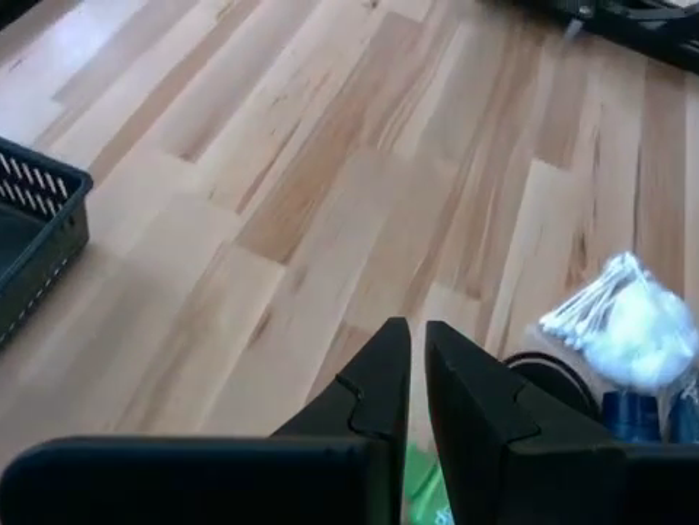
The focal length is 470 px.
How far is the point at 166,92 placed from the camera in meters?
0.36

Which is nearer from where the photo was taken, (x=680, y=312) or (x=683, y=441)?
(x=683, y=441)

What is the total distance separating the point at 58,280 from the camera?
27.7cm

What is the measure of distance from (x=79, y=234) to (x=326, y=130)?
18.1 centimetres

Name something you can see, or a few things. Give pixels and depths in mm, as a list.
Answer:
- white wrapped packet (626, 321): 290 mm

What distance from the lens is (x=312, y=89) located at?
37.8 centimetres

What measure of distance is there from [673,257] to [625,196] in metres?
0.06

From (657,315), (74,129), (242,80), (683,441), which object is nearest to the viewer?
(683,441)

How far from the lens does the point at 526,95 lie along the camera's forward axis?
0.41m

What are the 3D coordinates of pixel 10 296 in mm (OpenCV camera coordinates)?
(-163, 17, 234)

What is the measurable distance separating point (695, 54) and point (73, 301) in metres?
0.58

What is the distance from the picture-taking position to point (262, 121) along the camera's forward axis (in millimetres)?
355

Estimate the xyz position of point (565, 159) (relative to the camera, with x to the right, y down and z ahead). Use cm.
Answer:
(17.8, -8.4, 37.9)

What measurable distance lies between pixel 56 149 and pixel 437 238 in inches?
10.28

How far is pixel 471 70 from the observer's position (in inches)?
16.38

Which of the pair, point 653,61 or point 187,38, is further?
point 653,61

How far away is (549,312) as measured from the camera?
304 mm

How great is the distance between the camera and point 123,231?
0.30 meters
